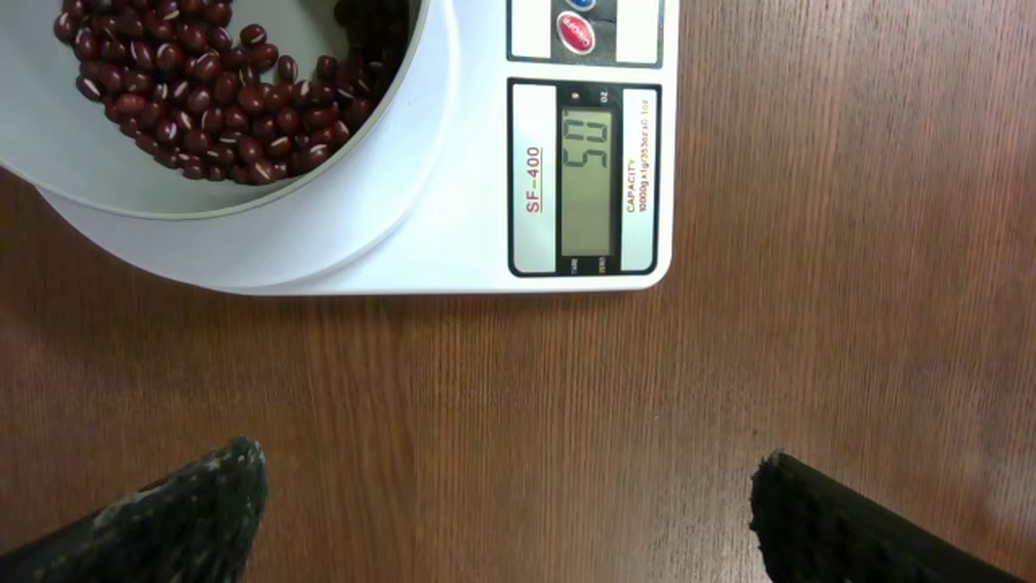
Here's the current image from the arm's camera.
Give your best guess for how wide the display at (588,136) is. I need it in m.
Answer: Around 0.019 m, I'd say.
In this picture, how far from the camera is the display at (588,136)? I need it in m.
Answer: About 0.187 m from the camera.
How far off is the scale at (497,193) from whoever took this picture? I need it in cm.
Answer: About 18.4 cm from the camera.
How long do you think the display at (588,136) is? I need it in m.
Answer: My estimate is 0.052 m.
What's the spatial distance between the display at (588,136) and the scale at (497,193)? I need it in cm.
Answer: Looks like 3.8 cm.
